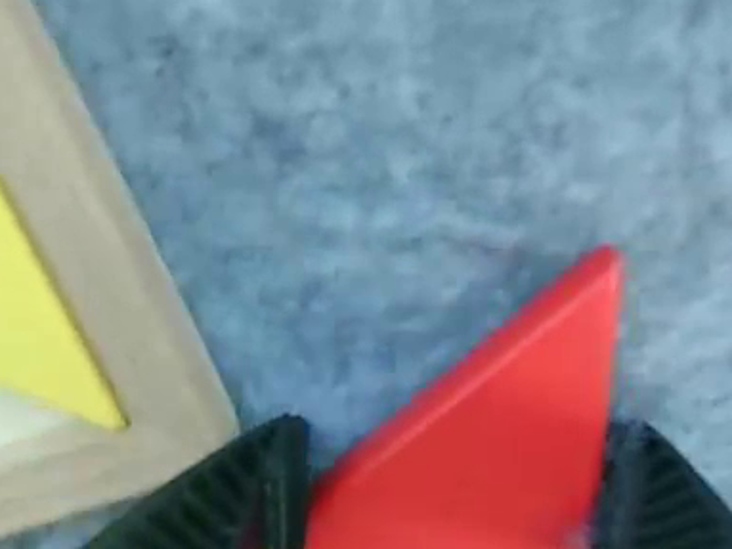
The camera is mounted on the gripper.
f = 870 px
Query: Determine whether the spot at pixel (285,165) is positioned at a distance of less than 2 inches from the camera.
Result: nope
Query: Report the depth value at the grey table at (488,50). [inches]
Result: 4 inches from the camera.
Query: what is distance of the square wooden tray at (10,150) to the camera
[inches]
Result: 5 inches from the camera.
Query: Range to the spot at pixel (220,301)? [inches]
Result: About 5 inches from the camera.
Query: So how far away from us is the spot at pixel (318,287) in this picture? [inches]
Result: 5 inches, roughly.
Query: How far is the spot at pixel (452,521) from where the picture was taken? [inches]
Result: Maybe 5 inches.
